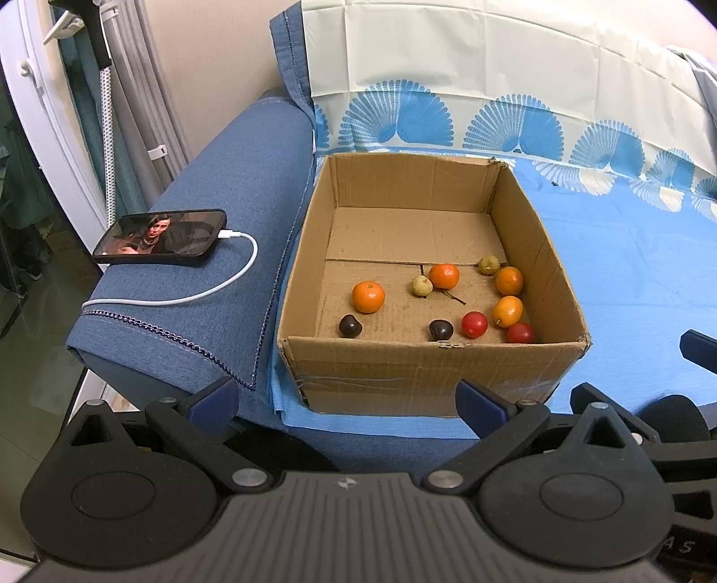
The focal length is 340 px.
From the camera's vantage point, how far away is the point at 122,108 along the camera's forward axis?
0.551m

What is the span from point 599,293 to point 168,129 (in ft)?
3.711

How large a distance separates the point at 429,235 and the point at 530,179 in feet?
1.118

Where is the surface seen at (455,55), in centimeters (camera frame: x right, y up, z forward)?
(22.7, 52.5, 54.6)

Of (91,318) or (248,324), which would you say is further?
(248,324)

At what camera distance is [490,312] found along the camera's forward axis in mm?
388

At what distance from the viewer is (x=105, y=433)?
6.9 cm

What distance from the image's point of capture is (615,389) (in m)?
0.321

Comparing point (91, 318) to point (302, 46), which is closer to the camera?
point (91, 318)

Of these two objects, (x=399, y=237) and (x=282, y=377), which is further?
(x=399, y=237)

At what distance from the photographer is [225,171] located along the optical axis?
1.383 feet

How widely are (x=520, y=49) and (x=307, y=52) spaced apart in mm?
475

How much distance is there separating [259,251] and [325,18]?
56.5cm

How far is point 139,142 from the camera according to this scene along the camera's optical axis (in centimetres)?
63.5

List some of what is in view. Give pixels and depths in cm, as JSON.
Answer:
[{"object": "blue cloth", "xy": [636, 278], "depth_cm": 42.8}, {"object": "loose stem", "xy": [453, 298], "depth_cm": 40.7}, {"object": "cardboard box", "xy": [429, 363], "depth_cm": 26.7}]

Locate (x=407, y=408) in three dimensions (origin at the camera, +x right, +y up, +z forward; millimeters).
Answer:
(59, -111, 327)

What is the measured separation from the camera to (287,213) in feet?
1.565

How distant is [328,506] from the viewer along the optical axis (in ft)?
0.169
